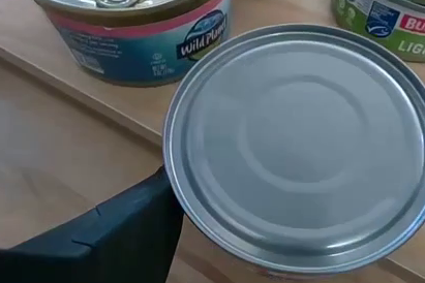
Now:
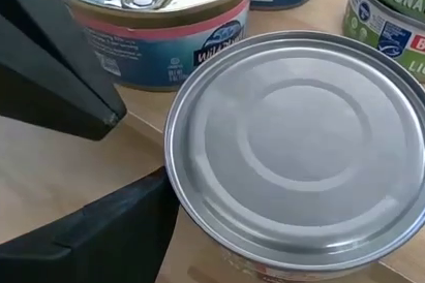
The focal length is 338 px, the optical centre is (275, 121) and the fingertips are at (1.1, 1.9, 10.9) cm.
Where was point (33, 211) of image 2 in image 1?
[8, 197]
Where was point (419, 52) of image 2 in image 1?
[408, 31]
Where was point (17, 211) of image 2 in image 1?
out of view
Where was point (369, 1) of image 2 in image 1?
out of view
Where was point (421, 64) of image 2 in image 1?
[411, 43]
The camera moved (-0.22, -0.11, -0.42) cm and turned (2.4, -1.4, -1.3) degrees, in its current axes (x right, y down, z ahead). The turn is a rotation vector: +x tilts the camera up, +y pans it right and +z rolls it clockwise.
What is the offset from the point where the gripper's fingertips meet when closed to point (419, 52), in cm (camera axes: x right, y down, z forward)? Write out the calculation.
In image 1: (408, 31)
Lens distortion: small
Corrected for the turn = (408, 31) rotated by (-2.4, 1.4, 1.3) degrees = (418, 48)
Parallax in y = 48 - 52 = -4 px, too small to triangulate
Depth ≈ 15.8 cm
Right of the camera = (x - centre x) × depth / focal length = (419 - 275) × 15.8 / 338 = 6.7 cm
Down from the camera = (y - centre y) × depth / focal length = (52 - 121) × 15.8 / 338 = -3.2 cm
From the fingertips = (right, down, depth) - fingertips = (6.7, -3.2, 15.8) - (1.1, 1.9, 10.9) = (5.6, -5.1, 4.9) cm
Would closing now pinch that exact spot? no
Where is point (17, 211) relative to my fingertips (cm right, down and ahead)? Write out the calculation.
In image 1: out of view, so can't triangulate
Depth ≈ 16.3 cm
Right of the camera ≈ -12.7 cm
Down from the camera ≈ 4.4 cm
From the fingertips = (right, down, depth) - fingertips = (-12.7, 4.4, 16.3) - (1.1, 1.9, 10.9) = (-13.8, 2.5, 5.4) cm
Would closing now pinch that exact spot? no
